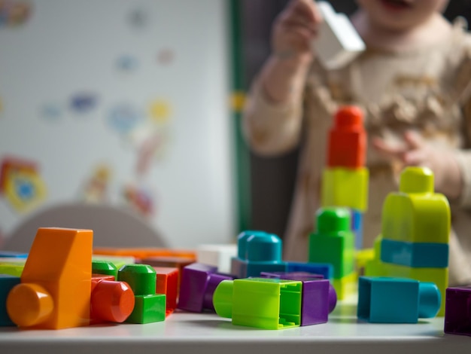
Input: Less than 1.3 m between the lens and the toy building block at (x=54, y=281)?
a: Yes
b: No
Output: a: Yes
Input: Depth estimate for the blue toy block at (x=396, y=300), please.
a: 0.512 m
b: 0.781 m
Output: b: 0.781 m
Input: how far away is the orange toy block at (x=144, y=252) from the camera in this shot
a: 0.966 m
b: 0.546 m
c: 1.711 m
Output: a: 0.966 m
Input: What's the range from the camera to point (x=282, y=286)?
a: 0.372 m
b: 0.728 m
Output: b: 0.728 m
